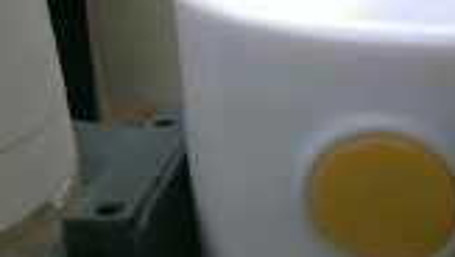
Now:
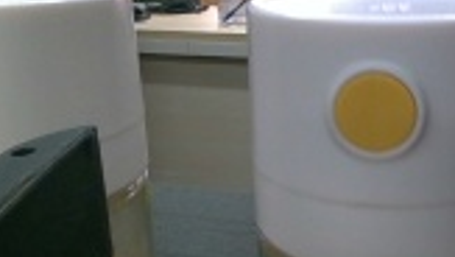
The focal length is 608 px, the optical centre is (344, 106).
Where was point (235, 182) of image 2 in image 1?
hidden
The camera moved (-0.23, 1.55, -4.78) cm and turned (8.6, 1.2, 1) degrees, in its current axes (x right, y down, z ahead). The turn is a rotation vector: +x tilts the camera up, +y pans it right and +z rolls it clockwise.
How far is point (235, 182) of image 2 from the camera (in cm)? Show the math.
Same point in image 1: hidden, so can't triangulate
Depth ≈ 169.8 cm
